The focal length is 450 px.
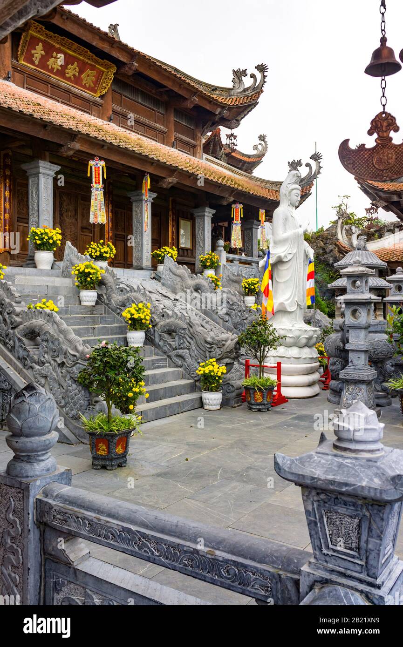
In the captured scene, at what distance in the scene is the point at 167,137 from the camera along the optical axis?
53.1ft

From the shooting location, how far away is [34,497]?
91.1 inches

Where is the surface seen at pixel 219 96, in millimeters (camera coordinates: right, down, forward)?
(693, -8661, 17281)

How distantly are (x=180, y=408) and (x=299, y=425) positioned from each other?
197 centimetres

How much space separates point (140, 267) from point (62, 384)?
26.0ft

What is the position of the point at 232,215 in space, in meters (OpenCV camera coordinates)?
(1.13, -3.93, 16.44)

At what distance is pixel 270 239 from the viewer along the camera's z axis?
31.8ft

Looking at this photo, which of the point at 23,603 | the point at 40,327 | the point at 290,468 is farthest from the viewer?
the point at 40,327

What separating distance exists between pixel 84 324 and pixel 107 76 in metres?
9.10

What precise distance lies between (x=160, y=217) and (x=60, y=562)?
49.0 feet

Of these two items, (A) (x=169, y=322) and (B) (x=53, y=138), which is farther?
(B) (x=53, y=138)

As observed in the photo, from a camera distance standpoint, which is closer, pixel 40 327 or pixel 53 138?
pixel 40 327

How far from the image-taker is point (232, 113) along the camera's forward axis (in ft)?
58.5

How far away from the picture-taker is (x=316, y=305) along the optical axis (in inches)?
788

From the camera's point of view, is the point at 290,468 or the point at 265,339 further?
the point at 265,339

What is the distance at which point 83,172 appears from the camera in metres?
13.5

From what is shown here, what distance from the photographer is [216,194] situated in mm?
15430

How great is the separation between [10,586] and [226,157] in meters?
22.4

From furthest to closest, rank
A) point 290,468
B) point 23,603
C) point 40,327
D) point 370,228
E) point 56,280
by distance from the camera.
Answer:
point 370,228 > point 56,280 > point 40,327 > point 23,603 > point 290,468

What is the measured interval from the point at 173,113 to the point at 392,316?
11957 millimetres

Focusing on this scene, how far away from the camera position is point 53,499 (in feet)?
7.45

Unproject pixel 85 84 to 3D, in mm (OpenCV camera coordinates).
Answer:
(-3375, -6947, 13133)

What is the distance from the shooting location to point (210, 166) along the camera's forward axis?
55.0 feet
